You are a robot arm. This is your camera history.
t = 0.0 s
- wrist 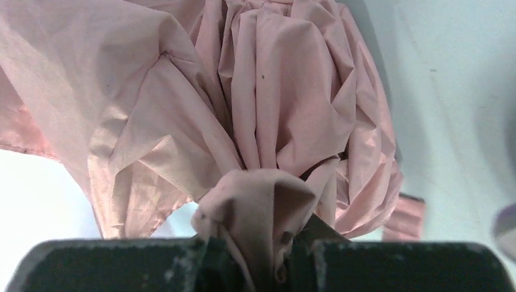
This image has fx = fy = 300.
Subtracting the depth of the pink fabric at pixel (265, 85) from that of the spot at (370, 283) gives -9.1 centimetres.
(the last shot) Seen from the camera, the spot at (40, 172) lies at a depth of 64.7 centimetres.
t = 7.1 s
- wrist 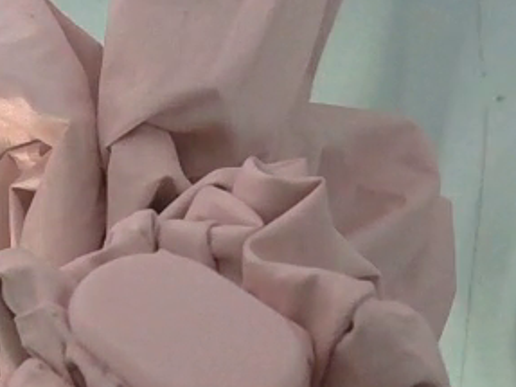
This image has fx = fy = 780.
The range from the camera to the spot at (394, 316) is 8.8 centimetres.
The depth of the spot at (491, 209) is 24.1 centimetres.
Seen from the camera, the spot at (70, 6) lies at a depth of 32.0 centimetres.
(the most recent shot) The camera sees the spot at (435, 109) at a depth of 24.7 centimetres.
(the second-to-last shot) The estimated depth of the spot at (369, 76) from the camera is 16.3 centimetres.
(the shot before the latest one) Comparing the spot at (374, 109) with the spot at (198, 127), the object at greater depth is the spot at (374, 109).
